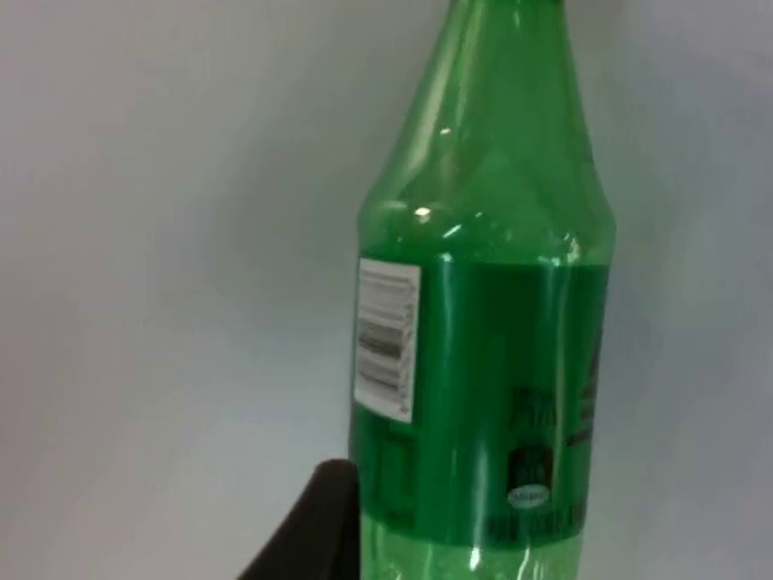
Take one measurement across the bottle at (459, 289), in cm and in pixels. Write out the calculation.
Physical span ≈ 5.8 cm
Edges: (358, 285), (606, 296)
Span in the image = √((606 − 358)² + (296 − 285)²) = 248 px
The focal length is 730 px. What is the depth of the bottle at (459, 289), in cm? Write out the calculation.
Depth = focal length × physical span ÷ span in the image = 730 × 5.8 ÷ 248 = 17.1 cm
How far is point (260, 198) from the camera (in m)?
0.214
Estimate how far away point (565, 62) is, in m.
0.196
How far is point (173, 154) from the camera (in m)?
0.213
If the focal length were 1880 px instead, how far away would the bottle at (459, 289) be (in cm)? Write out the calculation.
Depth = focal length × physical span ÷ span in the image = 1880 × 5.8 ÷ 248 = 44.0 cm
